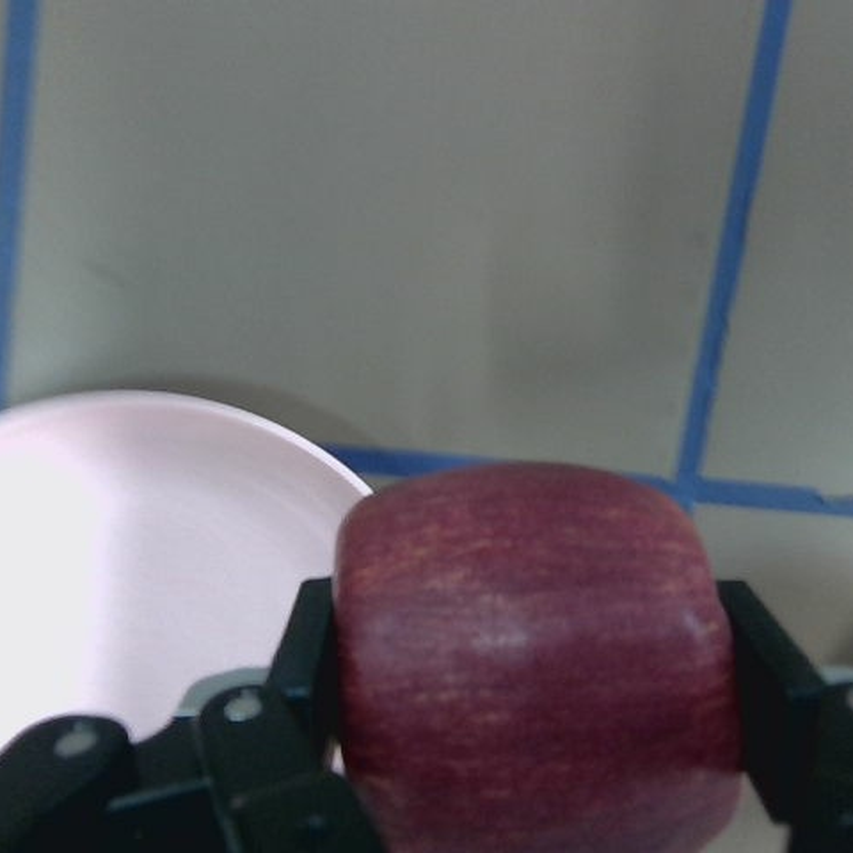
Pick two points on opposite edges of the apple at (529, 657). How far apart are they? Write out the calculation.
True span ≈ 6.3 cm
Edges: (340, 657), (731, 657)
Span in pixels = 731 - 340 = 391 px
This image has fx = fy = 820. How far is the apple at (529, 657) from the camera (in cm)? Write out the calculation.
Depth = focal length · true span / span in pixels = 820 · 6.3 / 391 = 13.2 cm
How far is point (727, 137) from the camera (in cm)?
29.3
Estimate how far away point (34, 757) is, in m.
0.100
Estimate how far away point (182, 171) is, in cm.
26.6
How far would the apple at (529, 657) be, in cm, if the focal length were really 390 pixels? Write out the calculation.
Depth = focal length · true span / span in pixels = 390 · 6.3 / 391 = 6.3 cm
